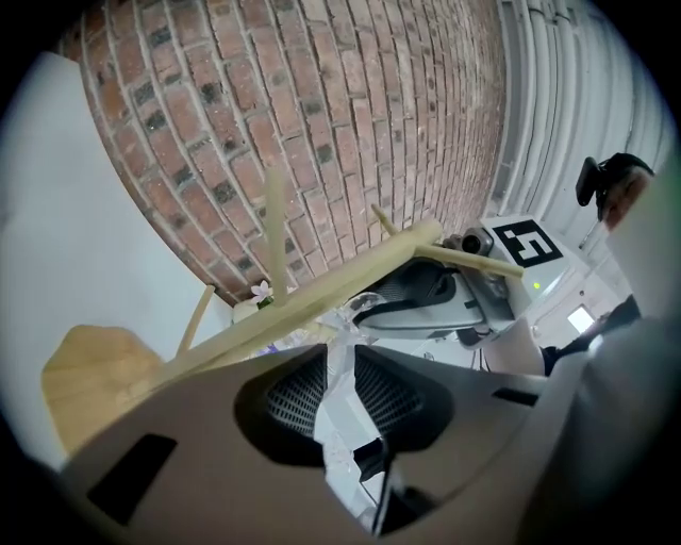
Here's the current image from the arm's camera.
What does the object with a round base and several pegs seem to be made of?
Wood
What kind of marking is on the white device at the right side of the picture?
A black and white square marker
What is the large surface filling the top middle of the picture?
It is a brick wall.
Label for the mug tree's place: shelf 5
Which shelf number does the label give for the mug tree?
The label gives shelf 5.
Please tell me the depth of the point at (479, 336) as seen from the camera. Roughly is fine.
Its depth is about 119 mm.
The point at (416, 228) — depth? Roughly is fine.
Somewhere near 104 mm.
I'm checking: the spot at (320, 293) further than 200 mm from the camera?
no
The point at (354, 175) vs the brick wall at (320, 129), which is nearer the lens?
The brick wall at (320, 129) sits closer.
